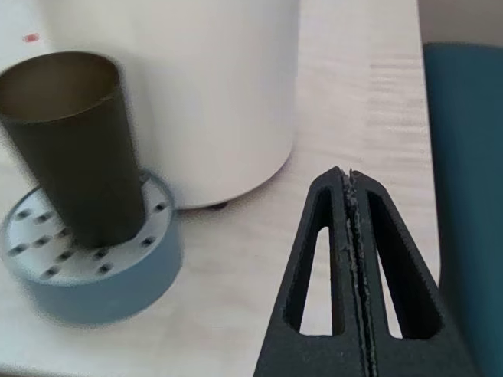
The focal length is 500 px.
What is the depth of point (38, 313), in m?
0.363
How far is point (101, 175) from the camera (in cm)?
30.4
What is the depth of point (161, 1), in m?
0.305
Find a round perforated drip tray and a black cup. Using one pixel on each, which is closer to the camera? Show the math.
Round perforated drip tray: pixel (92, 285), depth ≈ 32.8 cm
Black cup: pixel (81, 124), depth ≈ 27.1 cm
Depths: 27.1 < 32.8
Closer: black cup
